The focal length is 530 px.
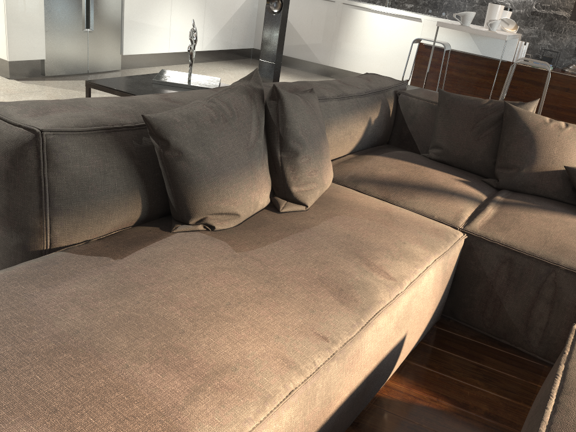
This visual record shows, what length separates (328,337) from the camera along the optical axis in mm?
1154

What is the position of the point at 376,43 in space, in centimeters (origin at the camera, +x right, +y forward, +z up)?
(113, 663, 220)

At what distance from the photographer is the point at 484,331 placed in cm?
189

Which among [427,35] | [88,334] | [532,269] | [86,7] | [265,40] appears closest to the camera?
[88,334]

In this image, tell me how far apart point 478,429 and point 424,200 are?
2.76 ft

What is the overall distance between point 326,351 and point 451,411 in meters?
0.66

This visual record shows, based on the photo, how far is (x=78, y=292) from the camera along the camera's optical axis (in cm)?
115

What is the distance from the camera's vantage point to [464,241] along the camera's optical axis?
1832 mm

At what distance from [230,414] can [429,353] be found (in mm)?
1057

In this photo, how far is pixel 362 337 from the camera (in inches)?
48.2

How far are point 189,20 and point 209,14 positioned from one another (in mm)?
373

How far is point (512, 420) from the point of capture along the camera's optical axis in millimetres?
1538

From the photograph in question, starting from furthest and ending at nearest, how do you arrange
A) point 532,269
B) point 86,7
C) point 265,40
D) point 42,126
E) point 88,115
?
point 86,7 → point 265,40 → point 532,269 → point 88,115 → point 42,126

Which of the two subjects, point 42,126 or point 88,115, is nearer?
point 42,126

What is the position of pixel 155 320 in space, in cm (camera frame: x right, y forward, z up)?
(-26, 109, -21)

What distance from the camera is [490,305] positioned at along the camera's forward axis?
5.97 ft

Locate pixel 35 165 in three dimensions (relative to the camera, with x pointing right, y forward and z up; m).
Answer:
(-0.59, 1.31, 0.12)

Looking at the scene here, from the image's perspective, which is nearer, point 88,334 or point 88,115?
point 88,334

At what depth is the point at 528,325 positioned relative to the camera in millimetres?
1758

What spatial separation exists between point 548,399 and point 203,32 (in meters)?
6.01

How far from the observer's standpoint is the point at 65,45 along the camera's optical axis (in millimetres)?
4660

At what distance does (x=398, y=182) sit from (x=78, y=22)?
3727 millimetres
